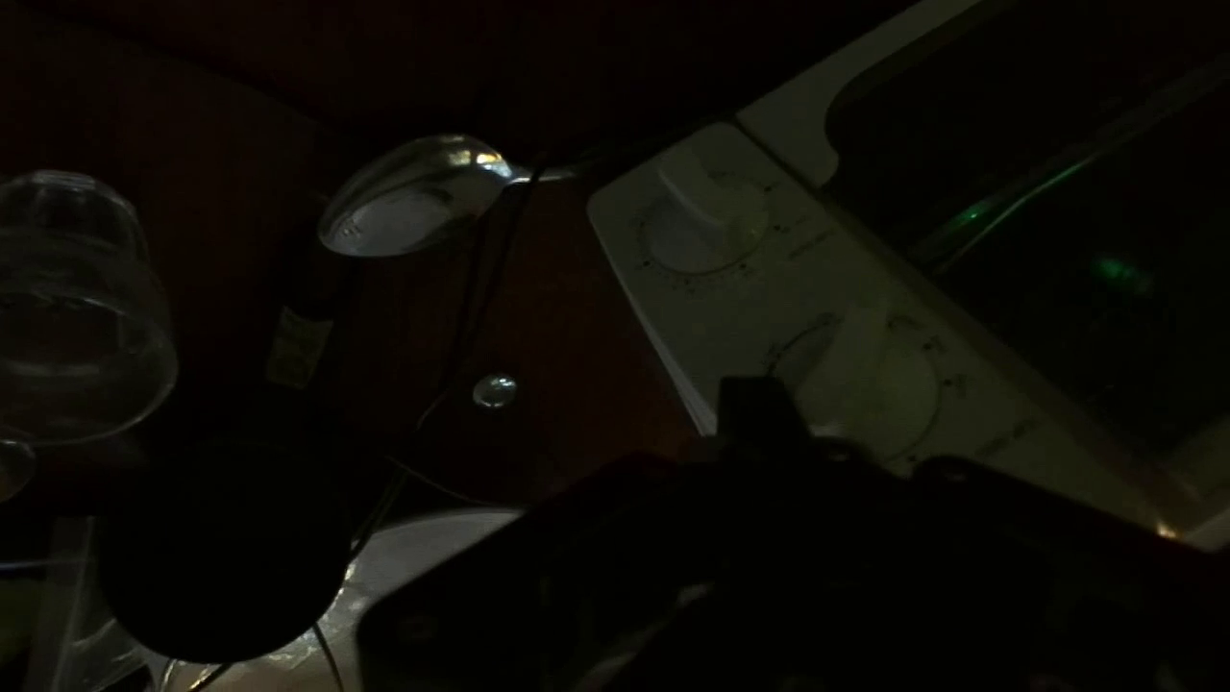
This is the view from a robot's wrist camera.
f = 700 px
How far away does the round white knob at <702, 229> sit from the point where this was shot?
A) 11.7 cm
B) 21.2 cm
B

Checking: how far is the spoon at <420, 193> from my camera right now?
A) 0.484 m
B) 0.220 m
B

